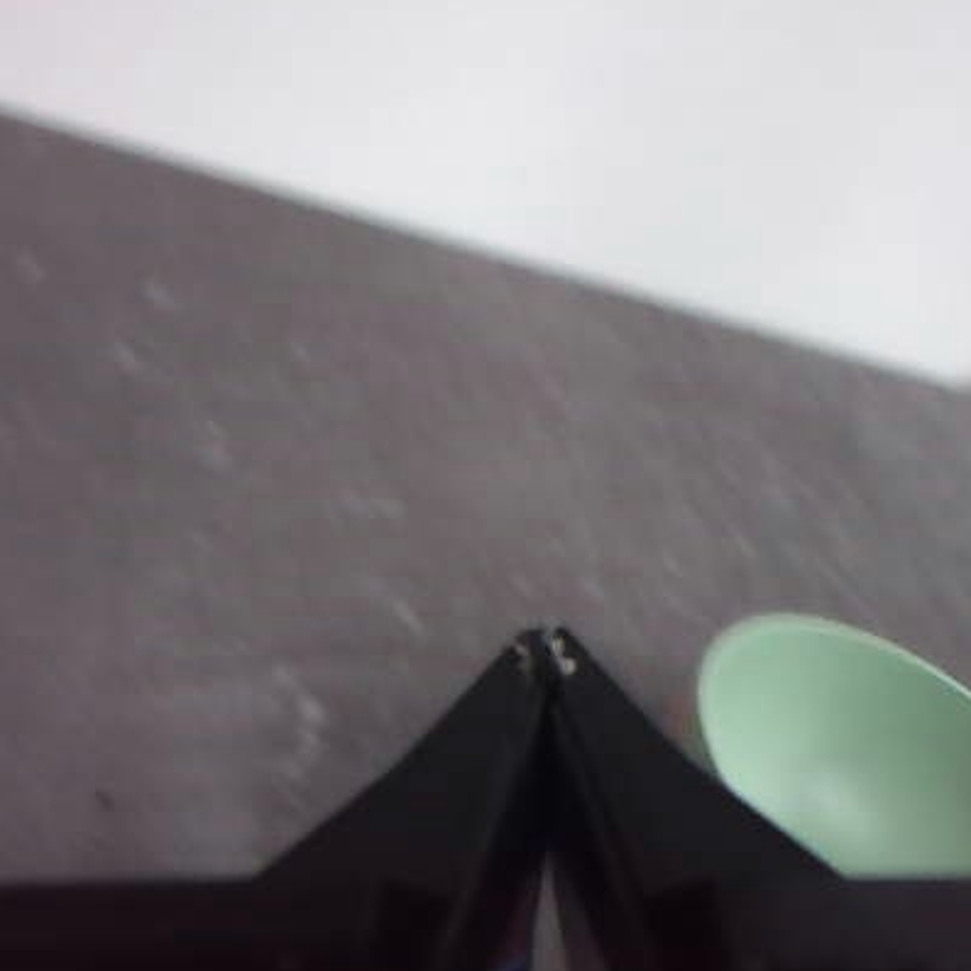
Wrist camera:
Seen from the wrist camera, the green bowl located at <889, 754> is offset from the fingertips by 5 in to the right.
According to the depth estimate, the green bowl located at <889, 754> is 17 in from the camera.
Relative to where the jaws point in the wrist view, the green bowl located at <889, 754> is 8 in down.
